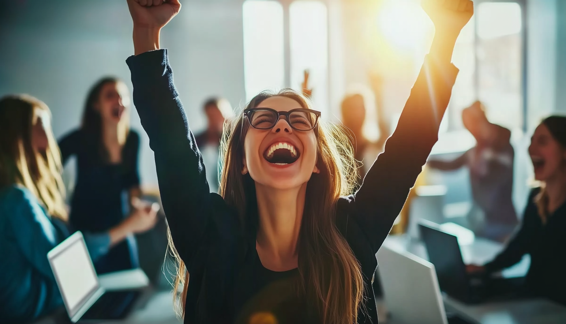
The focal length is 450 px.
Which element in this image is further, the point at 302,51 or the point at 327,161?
the point at 302,51

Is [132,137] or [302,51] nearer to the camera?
[132,137]

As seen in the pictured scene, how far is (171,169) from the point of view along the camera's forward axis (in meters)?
0.93

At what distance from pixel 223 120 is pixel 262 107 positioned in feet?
9.67

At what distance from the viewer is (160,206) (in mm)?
3229

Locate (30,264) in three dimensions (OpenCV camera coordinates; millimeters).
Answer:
(-997, 405, 1762)

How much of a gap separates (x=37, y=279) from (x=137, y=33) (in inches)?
50.4

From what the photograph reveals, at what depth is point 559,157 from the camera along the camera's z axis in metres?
2.04

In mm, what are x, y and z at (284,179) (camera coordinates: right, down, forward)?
(3, 38, 979)

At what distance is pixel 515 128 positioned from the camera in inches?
230

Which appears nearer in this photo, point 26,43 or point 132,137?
point 132,137

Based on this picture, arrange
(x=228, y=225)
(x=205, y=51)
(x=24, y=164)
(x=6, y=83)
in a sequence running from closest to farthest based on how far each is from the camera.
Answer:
1. (x=228, y=225)
2. (x=24, y=164)
3. (x=6, y=83)
4. (x=205, y=51)

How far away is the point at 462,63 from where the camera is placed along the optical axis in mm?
6121

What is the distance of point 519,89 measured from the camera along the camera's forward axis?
18.9 feet

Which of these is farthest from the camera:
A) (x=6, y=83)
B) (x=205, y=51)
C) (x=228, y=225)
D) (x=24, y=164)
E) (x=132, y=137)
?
(x=205, y=51)

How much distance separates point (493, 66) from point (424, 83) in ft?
18.6

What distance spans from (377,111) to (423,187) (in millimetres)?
935

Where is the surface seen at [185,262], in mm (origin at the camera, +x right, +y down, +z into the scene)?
(-221, 226, 1008)

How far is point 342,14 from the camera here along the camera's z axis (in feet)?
18.3

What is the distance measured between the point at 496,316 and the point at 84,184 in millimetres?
2208

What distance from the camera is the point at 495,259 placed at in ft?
6.70

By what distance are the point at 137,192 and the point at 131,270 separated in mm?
661

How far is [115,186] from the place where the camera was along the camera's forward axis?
2621mm
